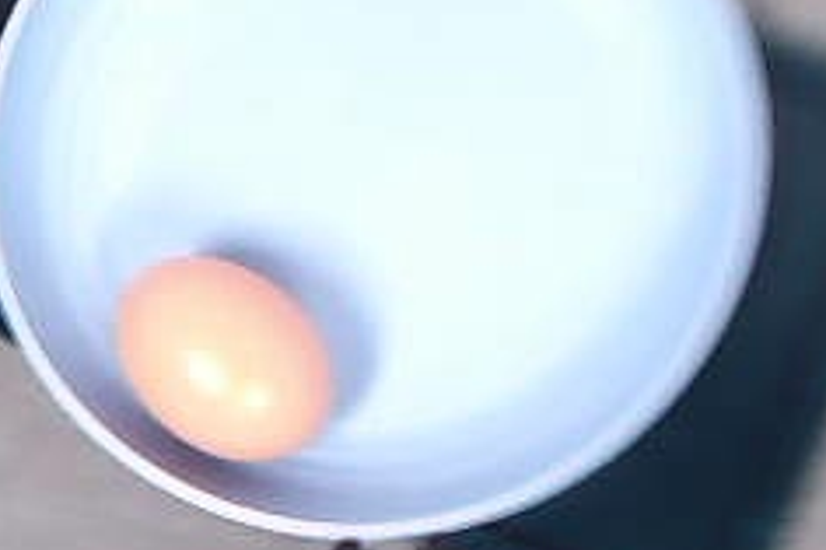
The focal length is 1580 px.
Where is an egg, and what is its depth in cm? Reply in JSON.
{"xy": [229, 366], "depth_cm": 37.7}
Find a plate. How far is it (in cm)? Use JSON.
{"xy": [383, 43], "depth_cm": 43.2}
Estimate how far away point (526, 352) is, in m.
0.411
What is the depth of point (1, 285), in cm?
40.2
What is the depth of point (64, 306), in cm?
41.0
